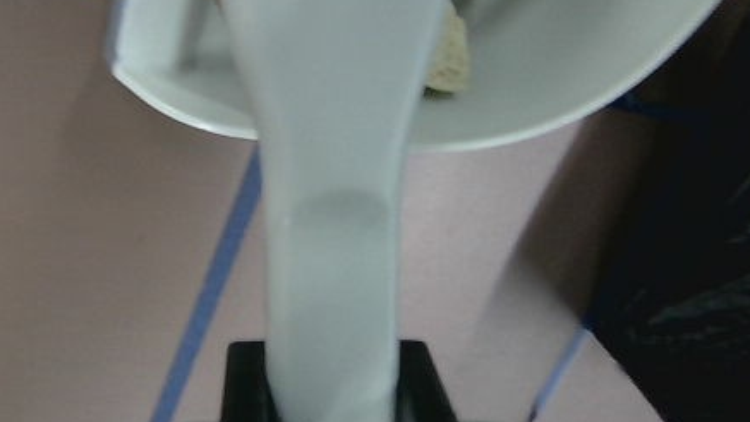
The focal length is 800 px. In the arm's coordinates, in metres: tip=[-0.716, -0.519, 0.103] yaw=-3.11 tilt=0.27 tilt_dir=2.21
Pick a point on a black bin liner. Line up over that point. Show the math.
Black bin liner: at (707, 299)
Spot straight below the gripper: (337, 389)
Error right in the picture ≈ 0.178 m
Error up in the picture ≈ -0.073 m (measured in the arm's xy plane; from this camera angle, the point appears above the landing spot)
Picture right, in the arm's axes = (cos(yaw), sin(yaw)) = (cos(-3.11), sin(-3.11)) = (-1.000, -0.032)
Picture up, in the arm's axes = (-sin(yaw), cos(yaw)) = (0.032, -1.000)
Move = error right × picture right + error up × picture up = 0.178 × (-1.000, -0.032) + (-0.073) × (0.032, -1.000) = (-0.180, 0.067) m
Target = tip + move = (-0.716, -0.519) + (-0.180, 0.067) = (-0.896, -0.452) m
Distance to move = √((-0.180)² + 0.067²) = 0.192 m
Already lined up (within 0.02 m)? 0.192 ≥ 0.02, so no
